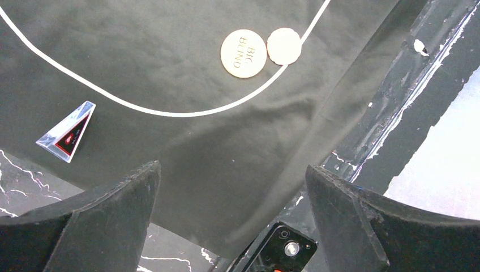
The sideways correction needed to align the end effector with the yellow disc at <244, 47> is 1.2 centimeters right.
The approach depth from the fingertips to the yellow disc at <244, 47> is about 16.3 centimeters.
